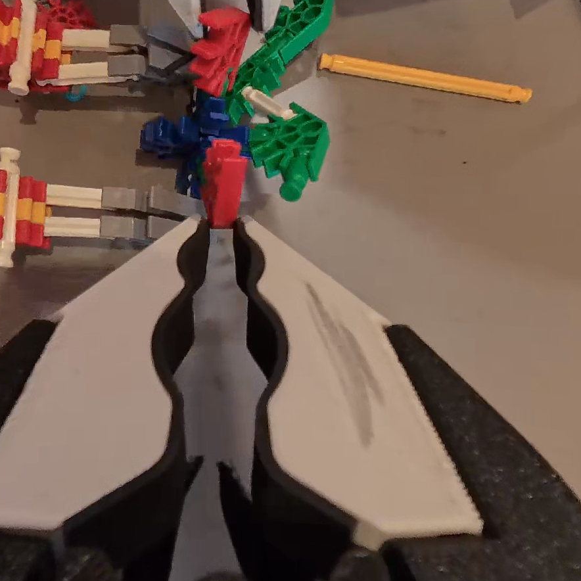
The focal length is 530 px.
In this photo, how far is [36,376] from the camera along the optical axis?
8.0 centimetres

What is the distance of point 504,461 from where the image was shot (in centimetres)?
7.7

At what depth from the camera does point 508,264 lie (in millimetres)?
212

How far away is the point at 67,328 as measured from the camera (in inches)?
3.53

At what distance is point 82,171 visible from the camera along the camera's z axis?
7.04 inches

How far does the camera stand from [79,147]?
18.0 cm

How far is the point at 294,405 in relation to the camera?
0.08 meters

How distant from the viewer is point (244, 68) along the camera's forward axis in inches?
6.90
